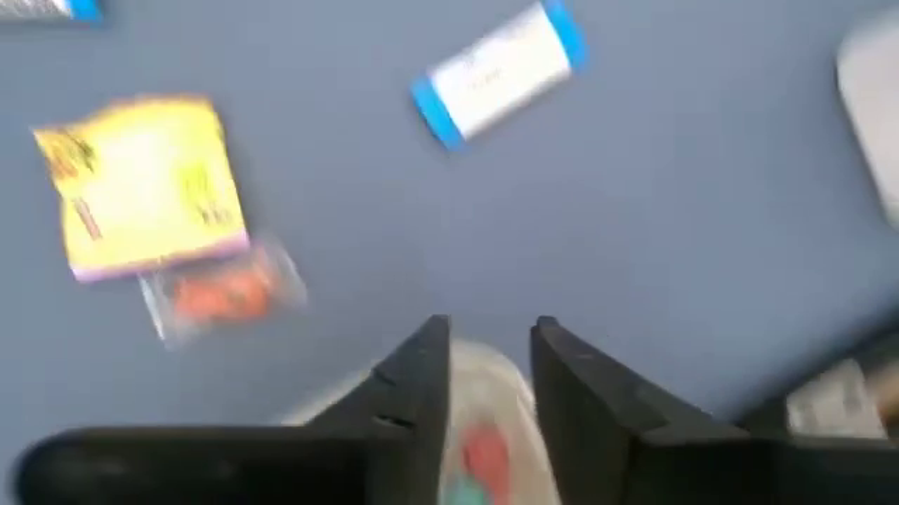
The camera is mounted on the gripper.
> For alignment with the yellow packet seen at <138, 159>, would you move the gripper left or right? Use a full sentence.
Compared with the jaws, the yellow packet seen at <138, 159> is off to the left.
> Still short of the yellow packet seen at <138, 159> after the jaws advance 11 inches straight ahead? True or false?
false
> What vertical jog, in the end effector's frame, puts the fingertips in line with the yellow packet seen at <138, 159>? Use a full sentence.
The up/down move of the end effector in its own frame that lines it up with the yellow packet seen at <138, 159> is 0.9 inches up.
